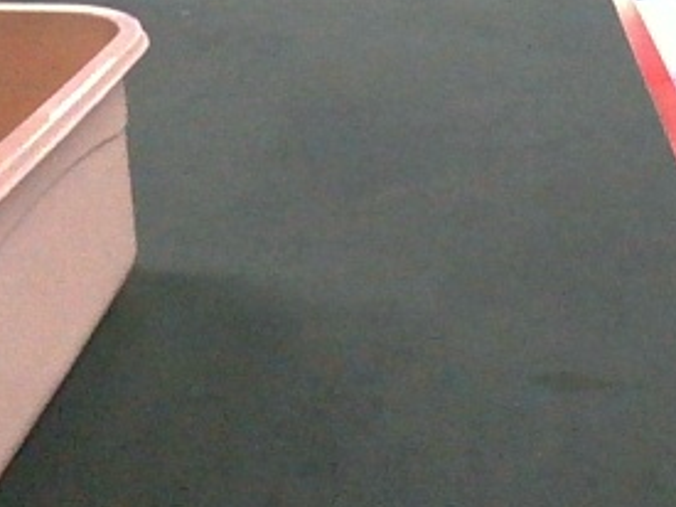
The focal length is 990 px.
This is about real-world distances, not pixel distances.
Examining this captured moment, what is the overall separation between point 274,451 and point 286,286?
0.154 meters

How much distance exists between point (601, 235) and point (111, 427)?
1.087 feet

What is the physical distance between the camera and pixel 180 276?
59.4cm

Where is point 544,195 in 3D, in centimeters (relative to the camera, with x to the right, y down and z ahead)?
(14.4, -4.0, 68.0)

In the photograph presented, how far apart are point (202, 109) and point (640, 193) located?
0.380m

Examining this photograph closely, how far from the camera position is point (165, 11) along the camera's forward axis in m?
1.151

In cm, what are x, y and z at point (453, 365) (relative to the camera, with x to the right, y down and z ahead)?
(5.9, 5.7, 49.7)

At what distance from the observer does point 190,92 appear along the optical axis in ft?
2.949

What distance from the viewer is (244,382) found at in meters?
0.491

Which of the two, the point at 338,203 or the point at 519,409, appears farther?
the point at 338,203

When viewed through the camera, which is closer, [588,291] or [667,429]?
[667,429]

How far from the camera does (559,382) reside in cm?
47.9

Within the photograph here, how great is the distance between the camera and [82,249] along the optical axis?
0.488 metres

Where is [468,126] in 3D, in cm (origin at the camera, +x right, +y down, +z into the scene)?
(10.7, -10.3, 80.4)

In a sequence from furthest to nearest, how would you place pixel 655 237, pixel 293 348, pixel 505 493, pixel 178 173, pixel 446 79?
pixel 446 79, pixel 178 173, pixel 655 237, pixel 293 348, pixel 505 493

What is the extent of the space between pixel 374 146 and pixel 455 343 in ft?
0.948

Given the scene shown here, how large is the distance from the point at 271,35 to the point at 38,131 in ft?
2.245

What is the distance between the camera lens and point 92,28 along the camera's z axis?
0.538 m

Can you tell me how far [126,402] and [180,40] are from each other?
631mm

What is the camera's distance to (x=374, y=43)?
3.333 feet

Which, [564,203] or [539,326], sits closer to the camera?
[539,326]

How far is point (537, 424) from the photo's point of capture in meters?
0.451

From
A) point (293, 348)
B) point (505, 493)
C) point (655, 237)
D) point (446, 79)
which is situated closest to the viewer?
point (505, 493)
